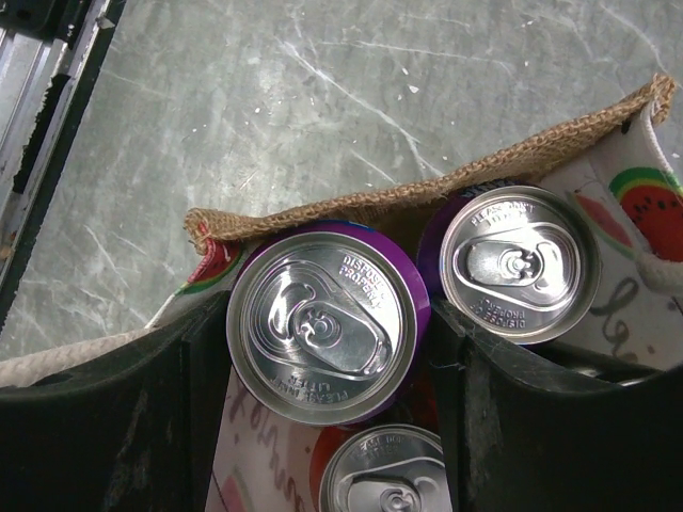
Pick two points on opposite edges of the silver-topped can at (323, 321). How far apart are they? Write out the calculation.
Real span ≈ 5.5 cm
Edge pixels: (287, 416), (361, 226)
Apparent span = √((361 − 287)² + (416 − 226)²) = 204 px
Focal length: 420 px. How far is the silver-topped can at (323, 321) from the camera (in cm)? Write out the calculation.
Depth = focal length × real span ÷ apparent span = 420 × 5.5 ÷ 204 = 11.3 cm
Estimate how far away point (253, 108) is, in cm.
27.5
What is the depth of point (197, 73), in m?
0.281
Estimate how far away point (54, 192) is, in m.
0.285
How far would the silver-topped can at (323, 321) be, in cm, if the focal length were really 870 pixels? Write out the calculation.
Depth = focal length × real span ÷ apparent span = 870 × 5.5 ÷ 204 = 23.5 cm
